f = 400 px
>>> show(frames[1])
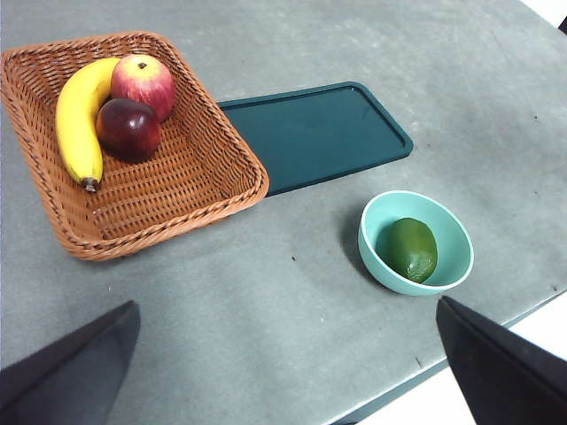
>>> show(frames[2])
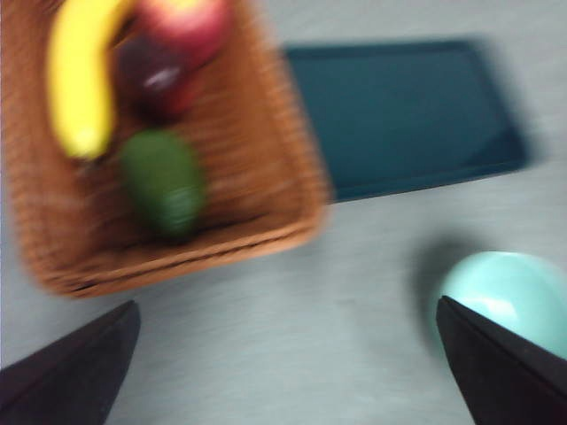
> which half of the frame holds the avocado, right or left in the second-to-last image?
right
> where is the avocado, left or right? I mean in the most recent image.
left
